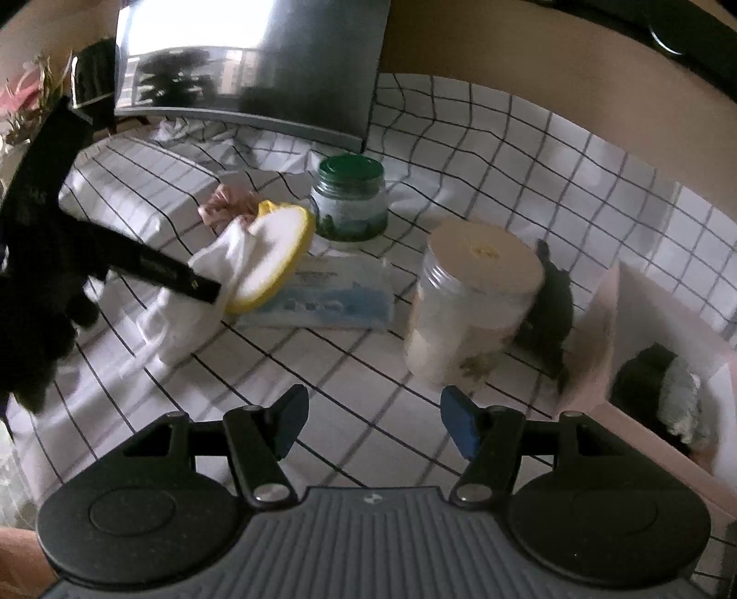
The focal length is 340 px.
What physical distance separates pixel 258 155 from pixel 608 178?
48.5cm

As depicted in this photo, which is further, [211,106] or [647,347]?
[211,106]

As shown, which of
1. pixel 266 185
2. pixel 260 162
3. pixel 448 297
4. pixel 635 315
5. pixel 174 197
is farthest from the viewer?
pixel 260 162

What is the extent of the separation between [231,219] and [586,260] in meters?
0.402

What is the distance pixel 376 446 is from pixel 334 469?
31mm

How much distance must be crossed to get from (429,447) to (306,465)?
0.260 ft

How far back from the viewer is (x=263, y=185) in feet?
1.296

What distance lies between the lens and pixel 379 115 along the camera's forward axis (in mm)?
408

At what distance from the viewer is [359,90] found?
0.290m

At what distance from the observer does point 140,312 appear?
26.3 cm

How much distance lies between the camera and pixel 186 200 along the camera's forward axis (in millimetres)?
331

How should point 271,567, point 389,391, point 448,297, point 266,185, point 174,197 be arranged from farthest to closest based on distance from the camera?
point 266,185, point 174,197, point 389,391, point 448,297, point 271,567

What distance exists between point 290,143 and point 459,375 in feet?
1.346

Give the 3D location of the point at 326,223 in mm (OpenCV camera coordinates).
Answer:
(-45, -83, 322)

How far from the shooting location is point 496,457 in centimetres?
6.7

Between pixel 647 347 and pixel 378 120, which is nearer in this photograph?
pixel 647 347

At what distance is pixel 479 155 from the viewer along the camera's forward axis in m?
0.360

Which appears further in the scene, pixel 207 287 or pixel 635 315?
pixel 635 315

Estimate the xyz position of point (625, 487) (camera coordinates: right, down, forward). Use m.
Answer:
(0.049, 0.034, 0.047)

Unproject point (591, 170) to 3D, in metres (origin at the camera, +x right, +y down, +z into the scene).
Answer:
(0.231, -0.149, 0.295)

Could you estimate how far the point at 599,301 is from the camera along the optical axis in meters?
0.276

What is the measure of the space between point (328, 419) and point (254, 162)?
0.425 meters

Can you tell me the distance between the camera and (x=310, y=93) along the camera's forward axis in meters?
0.322
